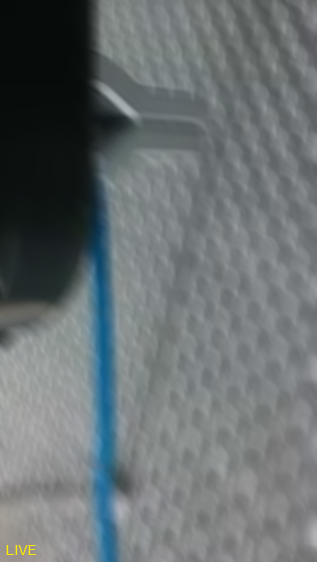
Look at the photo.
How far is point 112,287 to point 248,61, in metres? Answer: About 0.158 m.
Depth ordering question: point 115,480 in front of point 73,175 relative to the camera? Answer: No.
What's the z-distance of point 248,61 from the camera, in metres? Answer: About 0.365 m.
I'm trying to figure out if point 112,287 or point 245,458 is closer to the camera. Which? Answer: Point 245,458.
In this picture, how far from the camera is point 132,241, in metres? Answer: About 0.431 m.
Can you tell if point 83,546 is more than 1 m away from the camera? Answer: No.
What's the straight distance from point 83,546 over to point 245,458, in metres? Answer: About 0.143 m.
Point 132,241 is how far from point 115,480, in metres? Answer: About 0.132 m.
